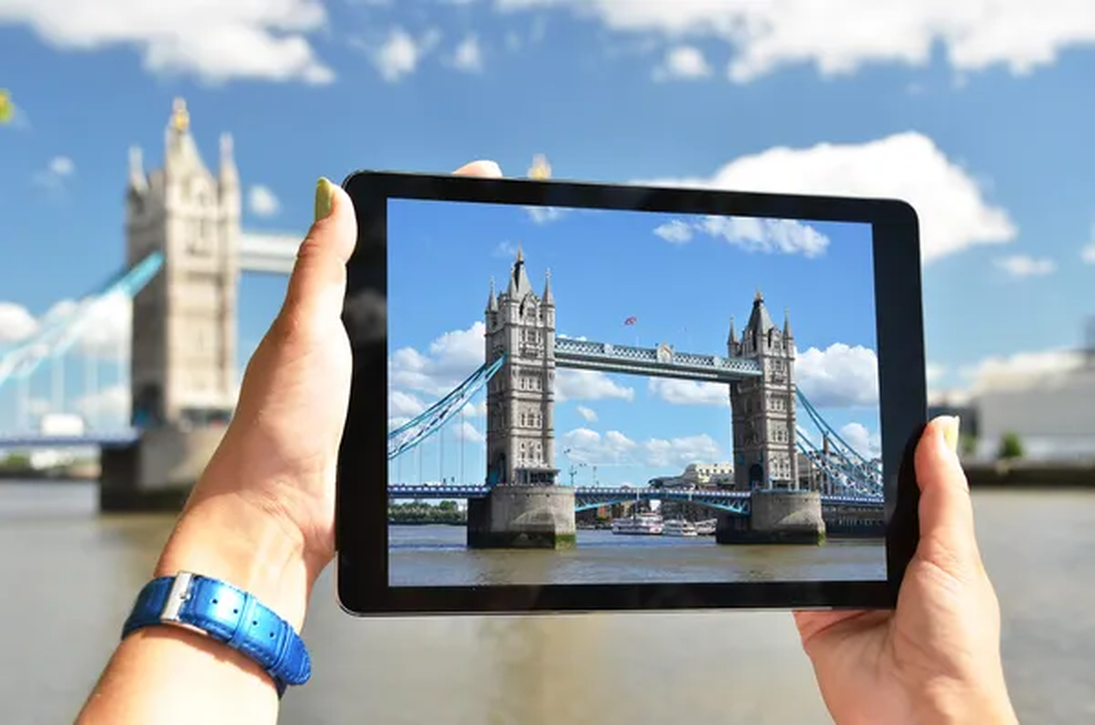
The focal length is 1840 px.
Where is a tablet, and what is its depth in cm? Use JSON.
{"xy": [626, 397], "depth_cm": 79.9}
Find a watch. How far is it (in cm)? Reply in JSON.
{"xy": [225, 623], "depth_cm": 62.7}
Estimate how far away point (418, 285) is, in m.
0.751
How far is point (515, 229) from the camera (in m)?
0.759
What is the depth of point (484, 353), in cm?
76.9
